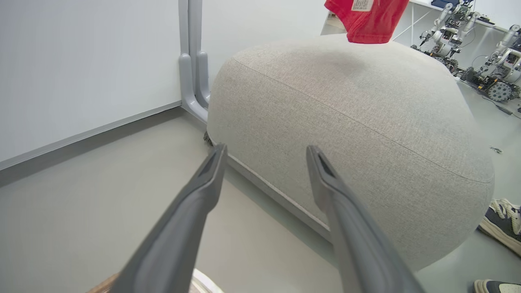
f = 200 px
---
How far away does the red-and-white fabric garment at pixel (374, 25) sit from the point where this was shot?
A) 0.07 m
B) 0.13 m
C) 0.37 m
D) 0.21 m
C
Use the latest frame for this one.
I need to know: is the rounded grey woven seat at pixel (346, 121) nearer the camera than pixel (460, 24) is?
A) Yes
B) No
A
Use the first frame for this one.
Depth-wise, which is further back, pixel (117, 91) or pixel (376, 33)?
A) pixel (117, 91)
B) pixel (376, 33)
A
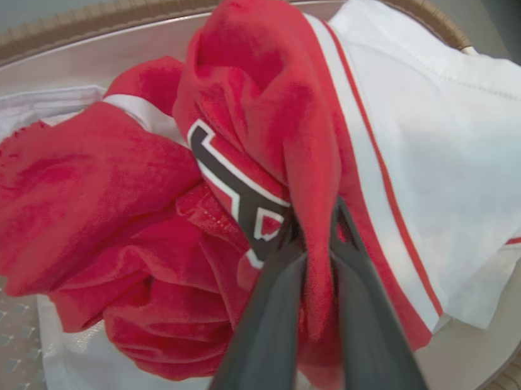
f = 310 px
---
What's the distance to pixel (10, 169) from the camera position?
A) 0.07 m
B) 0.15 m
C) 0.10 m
B
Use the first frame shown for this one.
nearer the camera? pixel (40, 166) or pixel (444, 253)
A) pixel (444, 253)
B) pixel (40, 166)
A
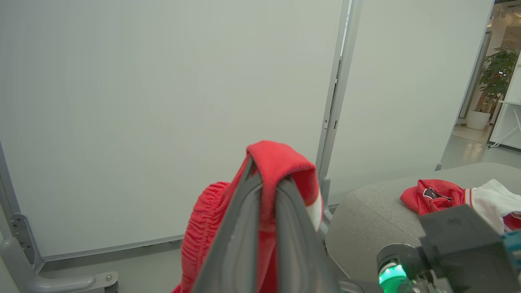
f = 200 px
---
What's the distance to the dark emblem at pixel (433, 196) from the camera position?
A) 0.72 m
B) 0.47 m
B
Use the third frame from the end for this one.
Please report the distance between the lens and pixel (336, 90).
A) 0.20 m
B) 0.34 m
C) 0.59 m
B
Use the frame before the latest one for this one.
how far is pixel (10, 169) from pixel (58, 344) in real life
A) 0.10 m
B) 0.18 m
A
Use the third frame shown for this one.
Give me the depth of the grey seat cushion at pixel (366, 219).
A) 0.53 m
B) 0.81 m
A
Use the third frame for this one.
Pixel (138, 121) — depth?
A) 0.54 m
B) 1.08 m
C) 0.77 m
A
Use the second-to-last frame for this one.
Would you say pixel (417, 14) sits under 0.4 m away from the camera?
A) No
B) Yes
B
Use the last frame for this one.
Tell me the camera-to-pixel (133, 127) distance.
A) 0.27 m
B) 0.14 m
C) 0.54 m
C
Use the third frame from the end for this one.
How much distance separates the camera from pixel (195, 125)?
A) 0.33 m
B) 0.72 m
B
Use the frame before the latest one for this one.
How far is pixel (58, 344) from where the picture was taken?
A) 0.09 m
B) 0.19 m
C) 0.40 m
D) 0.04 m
B
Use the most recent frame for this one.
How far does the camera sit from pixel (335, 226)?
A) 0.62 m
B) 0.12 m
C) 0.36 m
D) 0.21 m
A
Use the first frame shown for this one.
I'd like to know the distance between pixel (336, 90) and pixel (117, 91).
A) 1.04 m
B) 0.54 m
B
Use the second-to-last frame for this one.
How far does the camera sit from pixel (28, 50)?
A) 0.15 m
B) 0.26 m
A
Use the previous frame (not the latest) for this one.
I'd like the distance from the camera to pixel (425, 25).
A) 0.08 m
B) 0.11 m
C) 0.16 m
C
